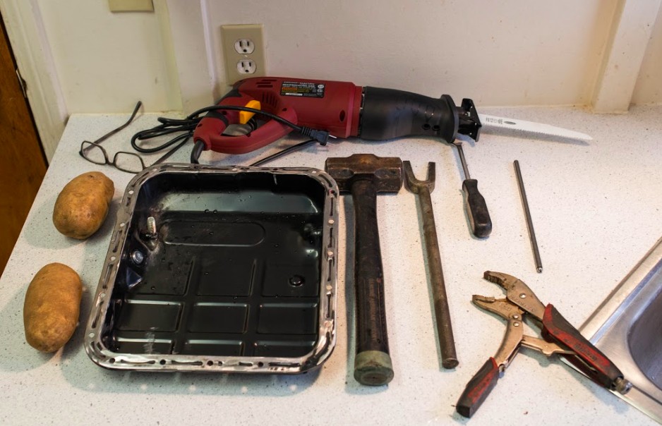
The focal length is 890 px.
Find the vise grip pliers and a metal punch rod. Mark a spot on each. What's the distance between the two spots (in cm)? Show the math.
Vise grip pliers: at (547, 345), depth ≈ 107.3 cm
Metal punch rod: at (528, 218), depth ≈ 124.6 cm
Gap across the image ≈ 15.3 cm
Depth gap = 124.6 - 107.3 = 17.3 cm
Total distance = sqrt(gap across the image^2 + depth gap^2) = sqrt(15.3^2 + 17.3^2) = 23.1 cm
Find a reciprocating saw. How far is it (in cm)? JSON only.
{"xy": [337, 121], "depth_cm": 134.3}
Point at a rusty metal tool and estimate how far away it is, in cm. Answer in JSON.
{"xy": [369, 257], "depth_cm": 114.7}
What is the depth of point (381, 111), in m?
1.338
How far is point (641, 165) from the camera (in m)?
1.344
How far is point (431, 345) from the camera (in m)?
1.093
